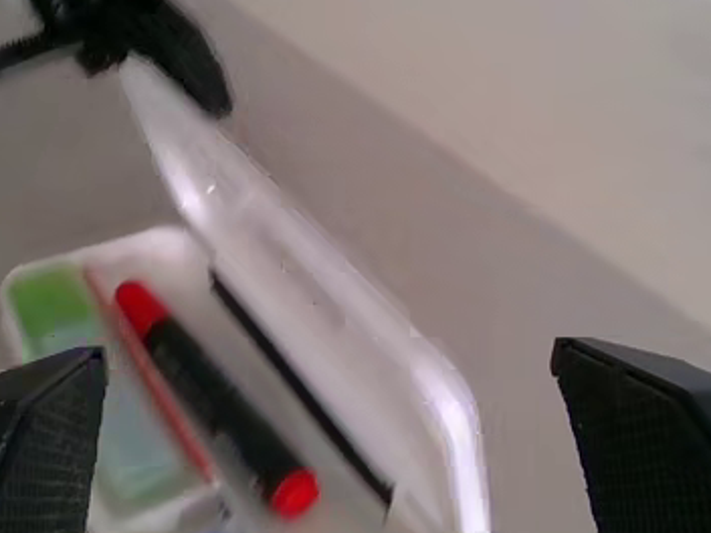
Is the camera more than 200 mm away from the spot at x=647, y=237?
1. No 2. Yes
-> 2. Yes
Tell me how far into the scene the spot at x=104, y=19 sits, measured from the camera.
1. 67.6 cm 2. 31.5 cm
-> 2. 31.5 cm
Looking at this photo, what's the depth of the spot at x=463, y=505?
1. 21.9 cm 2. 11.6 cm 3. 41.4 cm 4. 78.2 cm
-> 1. 21.9 cm
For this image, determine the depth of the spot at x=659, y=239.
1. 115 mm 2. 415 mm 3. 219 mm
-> 2. 415 mm
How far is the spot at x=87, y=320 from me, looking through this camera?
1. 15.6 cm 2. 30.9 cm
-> 2. 30.9 cm
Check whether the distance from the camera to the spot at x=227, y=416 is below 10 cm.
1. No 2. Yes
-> 1. No
